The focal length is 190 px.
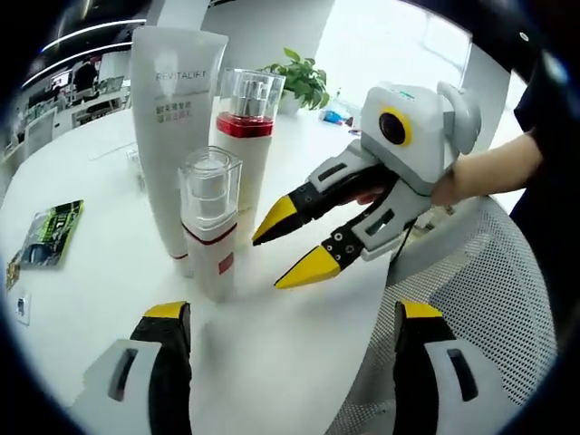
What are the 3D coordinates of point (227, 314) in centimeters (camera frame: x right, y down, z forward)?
(-5.6, 8.2, 14.2)

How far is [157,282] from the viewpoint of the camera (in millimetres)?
138

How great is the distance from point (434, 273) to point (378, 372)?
0.13m

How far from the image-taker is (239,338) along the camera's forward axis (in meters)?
0.13

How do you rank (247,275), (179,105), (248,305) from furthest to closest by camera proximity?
(247,275)
(248,305)
(179,105)

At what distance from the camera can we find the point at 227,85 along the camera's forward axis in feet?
0.34

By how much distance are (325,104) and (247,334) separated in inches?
43.40

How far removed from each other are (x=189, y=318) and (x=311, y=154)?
46.0 centimetres

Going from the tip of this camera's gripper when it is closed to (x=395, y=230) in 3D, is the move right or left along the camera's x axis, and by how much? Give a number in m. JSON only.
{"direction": "right", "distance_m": 0.074}

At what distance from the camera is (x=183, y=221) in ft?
0.31

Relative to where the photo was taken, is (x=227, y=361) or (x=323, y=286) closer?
(x=227, y=361)

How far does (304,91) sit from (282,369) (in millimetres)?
962

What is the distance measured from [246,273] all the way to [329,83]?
2.52 meters

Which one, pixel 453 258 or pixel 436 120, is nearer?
pixel 436 120

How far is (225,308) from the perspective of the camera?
0.14 m

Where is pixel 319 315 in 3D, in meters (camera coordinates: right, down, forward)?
(0.024, 0.092, 0.163)

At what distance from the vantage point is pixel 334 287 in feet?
0.63

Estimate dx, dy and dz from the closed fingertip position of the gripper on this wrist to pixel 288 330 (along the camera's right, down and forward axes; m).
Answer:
(-0.002, 0.047, 0.021)

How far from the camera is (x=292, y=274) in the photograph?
0.424 ft

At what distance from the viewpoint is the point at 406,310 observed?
3.41 inches

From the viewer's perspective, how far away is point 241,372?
0.11 metres

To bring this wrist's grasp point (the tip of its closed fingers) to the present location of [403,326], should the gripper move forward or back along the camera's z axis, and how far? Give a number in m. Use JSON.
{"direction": "back", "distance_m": 0.050}

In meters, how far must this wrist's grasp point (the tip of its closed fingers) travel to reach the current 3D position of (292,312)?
0.05

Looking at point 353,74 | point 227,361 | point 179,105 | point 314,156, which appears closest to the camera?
point 179,105

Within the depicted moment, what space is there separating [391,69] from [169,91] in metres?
2.49

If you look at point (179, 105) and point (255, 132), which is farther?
point (255, 132)

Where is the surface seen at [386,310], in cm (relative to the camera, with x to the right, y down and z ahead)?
(11.1, 11.1, 19.0)
